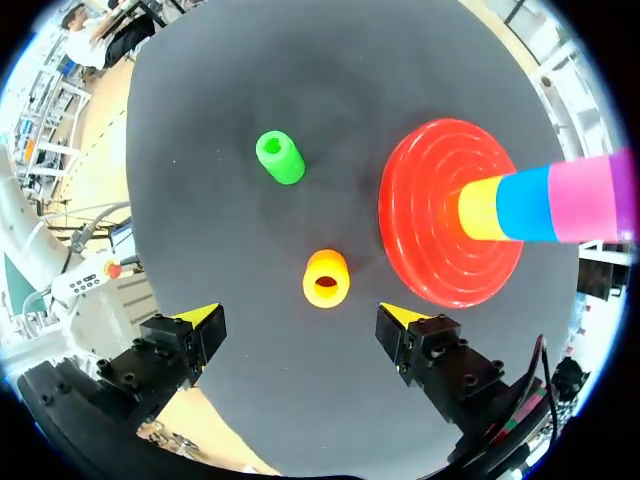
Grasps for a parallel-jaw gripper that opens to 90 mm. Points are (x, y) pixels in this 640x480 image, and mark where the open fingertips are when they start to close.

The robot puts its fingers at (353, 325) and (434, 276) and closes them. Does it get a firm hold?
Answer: No

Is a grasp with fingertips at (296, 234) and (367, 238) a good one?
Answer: No

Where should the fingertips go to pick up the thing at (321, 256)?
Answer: [[293, 268], [362, 276]]

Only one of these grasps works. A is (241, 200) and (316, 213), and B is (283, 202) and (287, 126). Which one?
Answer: B

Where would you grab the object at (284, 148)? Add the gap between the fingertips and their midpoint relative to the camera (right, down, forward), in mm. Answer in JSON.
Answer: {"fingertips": [[260, 182], [310, 145]], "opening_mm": 45, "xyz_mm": [-16, -51, 147]}

